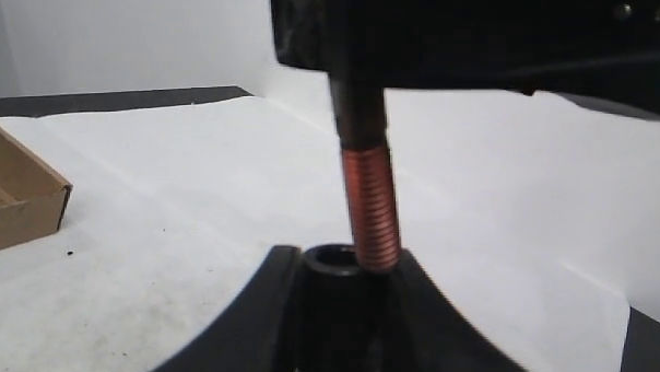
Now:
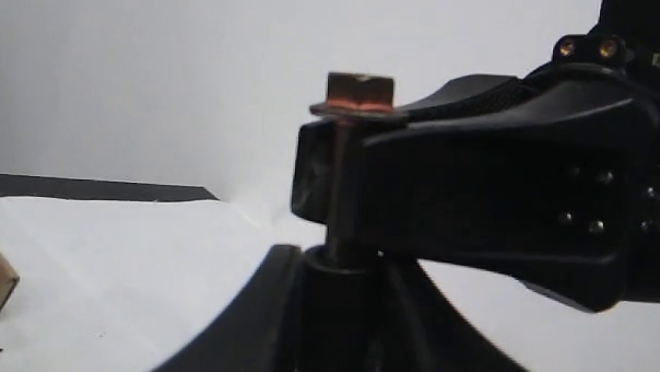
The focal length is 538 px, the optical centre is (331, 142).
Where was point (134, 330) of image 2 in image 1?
[195, 222]
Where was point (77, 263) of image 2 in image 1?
[127, 168]
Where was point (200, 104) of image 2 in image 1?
[216, 0]
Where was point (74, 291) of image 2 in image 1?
[130, 194]
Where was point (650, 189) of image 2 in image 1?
out of view
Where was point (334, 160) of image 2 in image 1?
moved
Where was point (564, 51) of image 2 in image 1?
moved
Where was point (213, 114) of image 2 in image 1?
[231, 8]
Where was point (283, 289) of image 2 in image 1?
on the gripper
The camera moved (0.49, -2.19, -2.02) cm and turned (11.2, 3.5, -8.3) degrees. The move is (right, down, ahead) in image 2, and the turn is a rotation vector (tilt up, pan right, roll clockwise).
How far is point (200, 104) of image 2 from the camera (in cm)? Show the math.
In image 1: (216, 0)
Lens distortion: small
Without the rotation = (216, 0) rotated by (-11.2, -3.5, 8.3) degrees = (200, 90)
Disparity in y = 90 - 104 = -14 px
Pixels from centre = 90 - 142 = -52 px
Depth = (focal length * move down - pixels from centre * move ahead) / disparity = (538 * (-2.19) - (-52) * (-2.02)) / (-14) = (-1178.22 - 105.04) / (-14) = -1283.26 / (-14) = 91.7 cm
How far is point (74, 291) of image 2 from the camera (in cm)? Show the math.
In image 1: (130, 194)
Lens distortion: small
Without the rotation = (130, 194) rotated by (-11.2, -3.5, 8.3) degrees = (70, 272)
Disparity in y = 272 - 291 = -19 px
Pixels from centre = 272 - 142 = 130 px
Depth = (focal length * move down - pixels from centre * move ahead) / disparity = (538 * (-2.19) - 130 * (-2.02)) / (-19) = (-1178.22 - (-262.6)) / (-19) = -915.62 / (-19) = 48.2 cm
